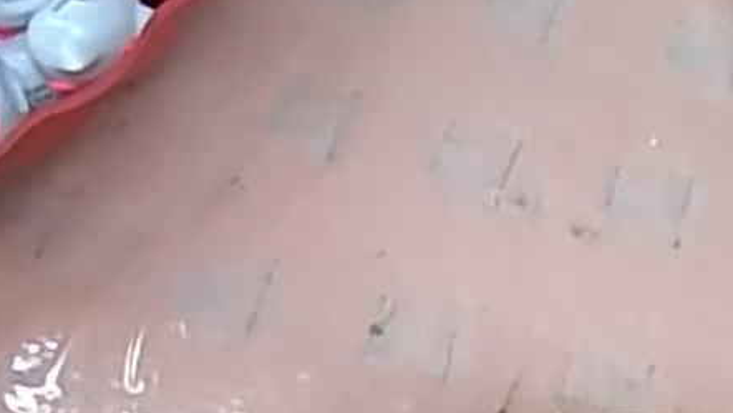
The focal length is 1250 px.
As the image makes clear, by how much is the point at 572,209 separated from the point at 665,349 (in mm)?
38

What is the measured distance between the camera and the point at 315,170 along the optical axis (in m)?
0.296

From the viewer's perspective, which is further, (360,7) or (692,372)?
(360,7)

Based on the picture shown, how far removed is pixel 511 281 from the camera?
28.2 centimetres

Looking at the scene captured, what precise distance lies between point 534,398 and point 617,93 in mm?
77

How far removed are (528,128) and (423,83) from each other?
0.028 metres

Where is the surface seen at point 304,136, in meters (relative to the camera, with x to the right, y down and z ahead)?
(-0.015, -0.017, 0.300)

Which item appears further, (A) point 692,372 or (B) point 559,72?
(B) point 559,72

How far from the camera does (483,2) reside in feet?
1.020

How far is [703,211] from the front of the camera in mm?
285

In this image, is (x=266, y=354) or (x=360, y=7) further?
(x=360, y=7)

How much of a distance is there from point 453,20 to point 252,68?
2.00 inches

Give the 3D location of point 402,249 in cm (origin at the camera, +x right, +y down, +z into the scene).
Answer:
(0.8, 1.0, 28.7)

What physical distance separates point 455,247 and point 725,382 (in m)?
0.066

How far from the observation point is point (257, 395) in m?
0.277

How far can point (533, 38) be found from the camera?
30.6 cm

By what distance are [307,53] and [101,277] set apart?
2.81 inches

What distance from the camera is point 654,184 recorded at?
28.8 cm

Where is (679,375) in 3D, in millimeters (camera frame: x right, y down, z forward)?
(68, 37, 270)

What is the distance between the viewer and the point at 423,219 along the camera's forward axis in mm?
289

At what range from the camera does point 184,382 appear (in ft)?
0.915
